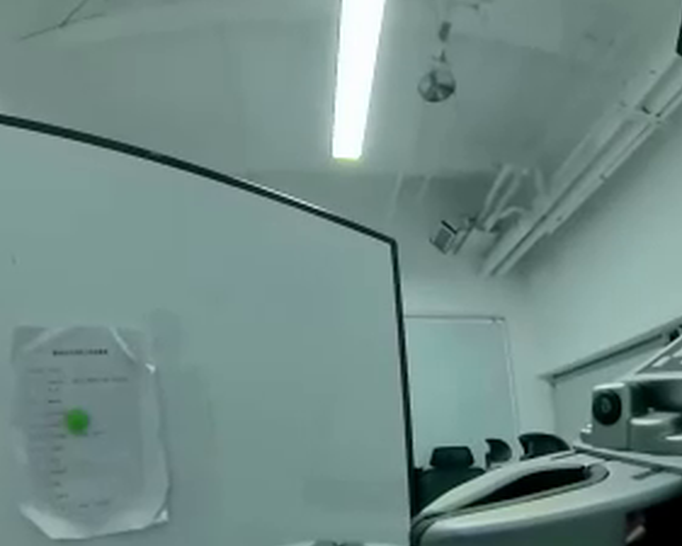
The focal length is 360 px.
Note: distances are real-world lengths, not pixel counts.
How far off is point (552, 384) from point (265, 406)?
341.3cm

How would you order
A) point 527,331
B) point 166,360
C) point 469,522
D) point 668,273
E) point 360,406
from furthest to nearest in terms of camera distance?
point 527,331 > point 668,273 > point 360,406 > point 166,360 > point 469,522

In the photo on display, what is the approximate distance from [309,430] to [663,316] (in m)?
2.79

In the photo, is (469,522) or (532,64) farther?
(532,64)

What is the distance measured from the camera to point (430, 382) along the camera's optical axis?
3.09m

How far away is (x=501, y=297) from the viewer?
354.0 centimetres

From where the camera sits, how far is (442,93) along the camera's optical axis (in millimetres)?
1779

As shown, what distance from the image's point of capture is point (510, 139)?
2925mm

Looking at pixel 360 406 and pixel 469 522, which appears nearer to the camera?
pixel 469 522

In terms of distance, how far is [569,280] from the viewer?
3016 millimetres

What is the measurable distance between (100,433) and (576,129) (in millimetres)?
3553

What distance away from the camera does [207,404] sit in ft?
1.64

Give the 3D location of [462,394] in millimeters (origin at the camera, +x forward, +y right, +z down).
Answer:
(3049, 1098, 1057)

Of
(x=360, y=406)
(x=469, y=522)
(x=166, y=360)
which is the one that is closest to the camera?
(x=469, y=522)

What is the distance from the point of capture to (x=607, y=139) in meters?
2.04

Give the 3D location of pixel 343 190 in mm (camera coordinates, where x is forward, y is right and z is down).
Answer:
(3431, 22, -763)

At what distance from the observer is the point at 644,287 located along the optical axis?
7.515 ft

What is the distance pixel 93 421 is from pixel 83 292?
18.2 centimetres

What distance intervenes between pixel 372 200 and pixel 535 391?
237.7 cm

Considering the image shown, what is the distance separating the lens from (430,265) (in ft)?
12.04

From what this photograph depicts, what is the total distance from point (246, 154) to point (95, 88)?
1270mm

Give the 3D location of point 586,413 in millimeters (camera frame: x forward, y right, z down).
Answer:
(2646, 2137, 1122)
